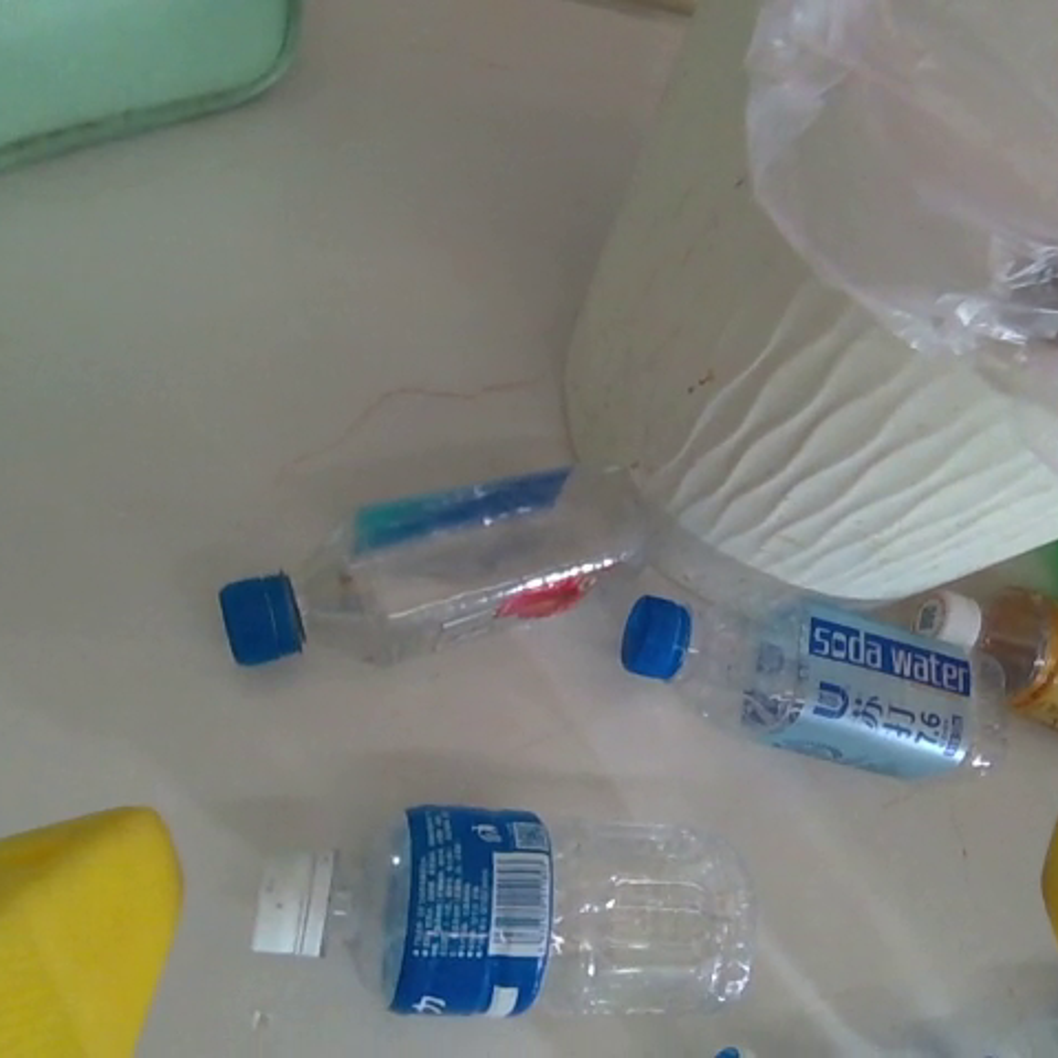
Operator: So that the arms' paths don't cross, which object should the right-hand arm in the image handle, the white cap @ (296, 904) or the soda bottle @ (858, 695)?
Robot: the soda bottle
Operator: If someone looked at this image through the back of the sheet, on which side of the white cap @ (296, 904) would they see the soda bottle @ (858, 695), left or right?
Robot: left
